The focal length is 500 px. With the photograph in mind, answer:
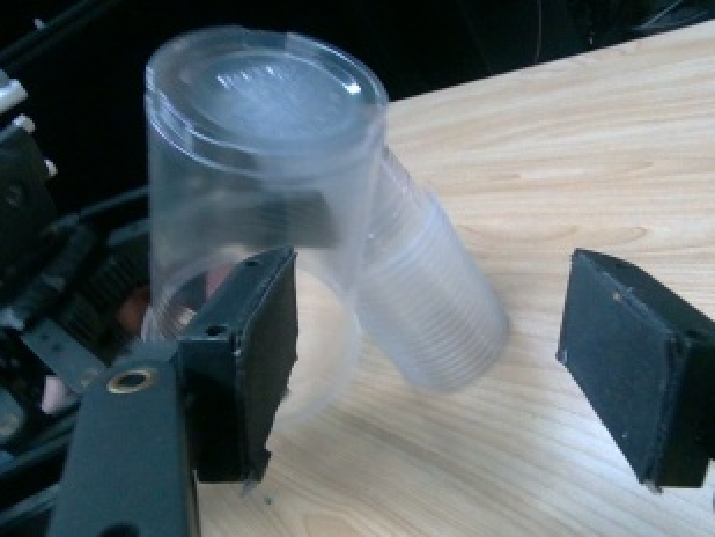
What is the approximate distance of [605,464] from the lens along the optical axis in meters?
0.200

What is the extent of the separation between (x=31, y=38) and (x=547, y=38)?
51.24 inches

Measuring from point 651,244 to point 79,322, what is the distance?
27.2 centimetres

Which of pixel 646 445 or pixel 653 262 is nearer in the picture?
pixel 646 445

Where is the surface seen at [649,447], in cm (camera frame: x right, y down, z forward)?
(4.4, 2.7, 7.3)

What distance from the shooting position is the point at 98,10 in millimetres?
976

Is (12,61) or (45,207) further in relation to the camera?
(12,61)

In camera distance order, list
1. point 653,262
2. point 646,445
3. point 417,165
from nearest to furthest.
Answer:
point 646,445 → point 653,262 → point 417,165

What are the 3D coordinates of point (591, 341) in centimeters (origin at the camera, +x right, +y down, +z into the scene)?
(4.3, 1.3, 9.0)

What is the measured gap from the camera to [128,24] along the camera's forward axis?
1013 millimetres

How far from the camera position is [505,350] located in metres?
0.272

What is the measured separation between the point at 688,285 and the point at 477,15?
148.5cm

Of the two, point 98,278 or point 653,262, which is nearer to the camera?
point 98,278

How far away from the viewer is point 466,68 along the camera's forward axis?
1567 mm

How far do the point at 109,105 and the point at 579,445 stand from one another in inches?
42.50

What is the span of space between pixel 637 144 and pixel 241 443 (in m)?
0.351

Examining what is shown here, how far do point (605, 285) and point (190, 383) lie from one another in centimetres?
6.9

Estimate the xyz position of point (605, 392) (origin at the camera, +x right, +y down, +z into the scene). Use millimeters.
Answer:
(43, 22, 85)

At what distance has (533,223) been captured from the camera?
1.106ft

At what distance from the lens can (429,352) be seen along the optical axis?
0.844ft

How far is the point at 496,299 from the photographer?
27.6cm

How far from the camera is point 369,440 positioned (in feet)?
0.921

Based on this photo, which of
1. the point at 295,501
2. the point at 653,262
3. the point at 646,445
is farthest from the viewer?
the point at 295,501
